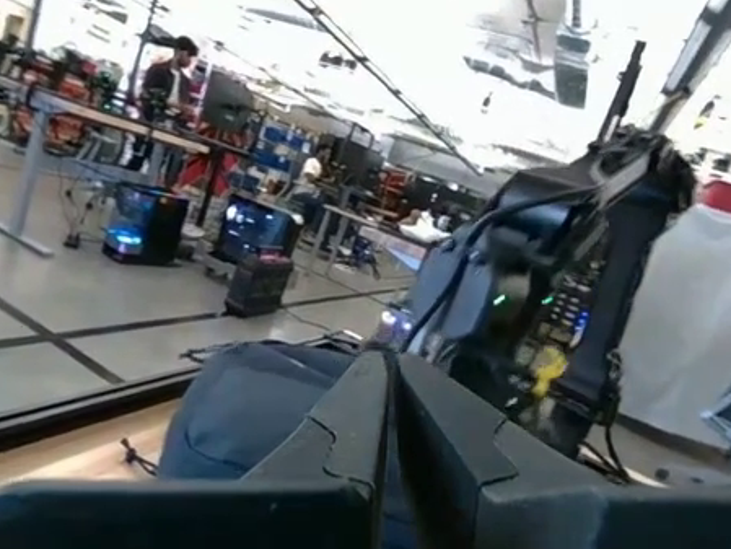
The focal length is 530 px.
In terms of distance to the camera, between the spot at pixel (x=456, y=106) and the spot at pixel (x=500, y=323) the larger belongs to the spot at pixel (x=456, y=106).
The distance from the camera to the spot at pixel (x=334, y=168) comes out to 4.86m.
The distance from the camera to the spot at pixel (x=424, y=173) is 4.83m.
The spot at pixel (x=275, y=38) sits 4.75m from the camera.
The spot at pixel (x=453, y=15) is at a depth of 4.55m.
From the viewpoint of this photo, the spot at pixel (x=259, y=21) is 4.71m away.
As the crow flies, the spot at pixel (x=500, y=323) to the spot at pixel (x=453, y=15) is 4.77m.
